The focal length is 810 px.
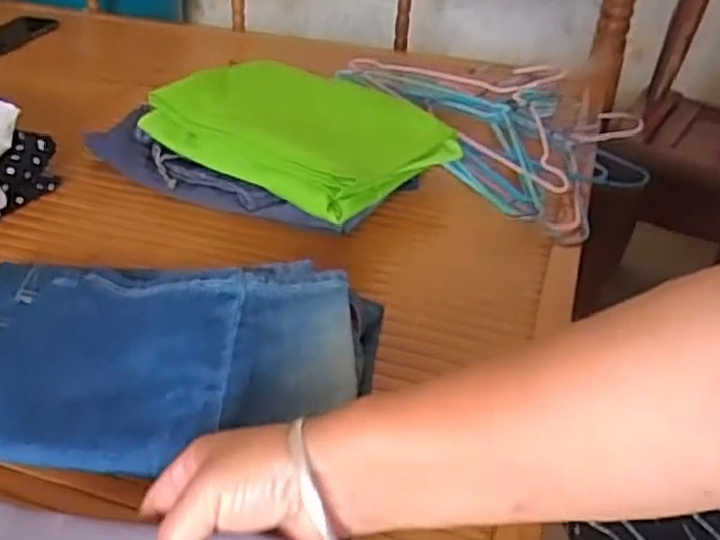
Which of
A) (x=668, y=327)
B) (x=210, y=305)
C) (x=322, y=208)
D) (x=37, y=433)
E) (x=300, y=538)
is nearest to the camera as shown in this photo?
(x=668, y=327)

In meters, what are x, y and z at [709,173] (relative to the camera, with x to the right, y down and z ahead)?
(0.428, -0.121, 1.030)

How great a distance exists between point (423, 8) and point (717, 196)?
77.1 cm

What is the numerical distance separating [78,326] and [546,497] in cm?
35.3

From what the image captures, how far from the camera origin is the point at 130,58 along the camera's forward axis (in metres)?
1.147

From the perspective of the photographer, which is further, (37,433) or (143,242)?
(143,242)

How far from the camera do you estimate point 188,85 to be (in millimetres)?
820

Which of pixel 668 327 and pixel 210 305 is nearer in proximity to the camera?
pixel 668 327

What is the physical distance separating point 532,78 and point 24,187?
65.2 cm

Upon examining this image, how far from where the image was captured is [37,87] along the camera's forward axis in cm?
104.8

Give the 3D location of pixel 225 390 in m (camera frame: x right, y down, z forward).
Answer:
(-0.086, 0.075, 0.507)

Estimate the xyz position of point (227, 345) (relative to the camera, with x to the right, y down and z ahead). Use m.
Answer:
(-0.090, 0.050, 0.539)

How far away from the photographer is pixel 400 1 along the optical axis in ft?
4.054

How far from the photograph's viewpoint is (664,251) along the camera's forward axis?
143.0 centimetres

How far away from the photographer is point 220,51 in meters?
1.159

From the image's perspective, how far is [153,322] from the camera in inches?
22.42

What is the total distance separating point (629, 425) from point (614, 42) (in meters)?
0.937

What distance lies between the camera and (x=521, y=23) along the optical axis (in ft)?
5.408

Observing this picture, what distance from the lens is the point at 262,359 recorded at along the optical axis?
52.8 cm

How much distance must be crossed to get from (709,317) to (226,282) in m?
0.349

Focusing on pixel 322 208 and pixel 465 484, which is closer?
pixel 465 484

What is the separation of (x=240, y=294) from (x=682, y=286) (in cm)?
32.1

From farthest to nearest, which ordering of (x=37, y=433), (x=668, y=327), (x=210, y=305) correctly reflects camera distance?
(x=210, y=305) > (x=37, y=433) > (x=668, y=327)
